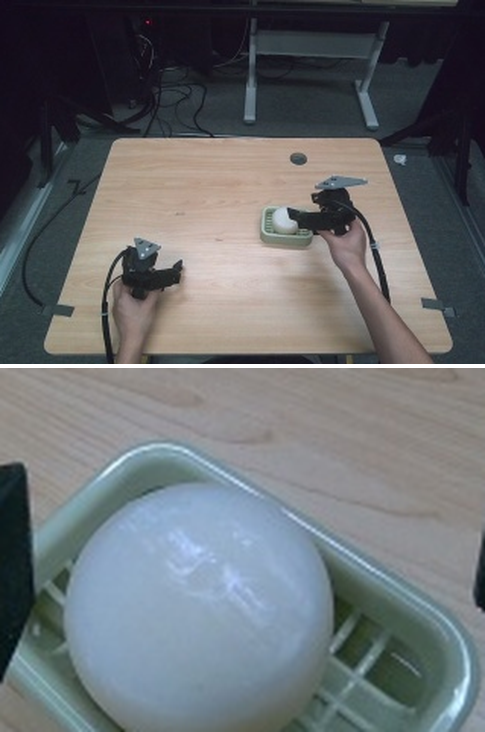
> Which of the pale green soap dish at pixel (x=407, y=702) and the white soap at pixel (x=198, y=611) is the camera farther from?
That's the pale green soap dish.
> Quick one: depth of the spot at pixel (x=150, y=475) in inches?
The camera is 8.0 in from the spot at pixel (x=150, y=475).
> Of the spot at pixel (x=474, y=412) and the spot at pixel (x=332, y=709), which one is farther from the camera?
The spot at pixel (x=474, y=412) is deeper.
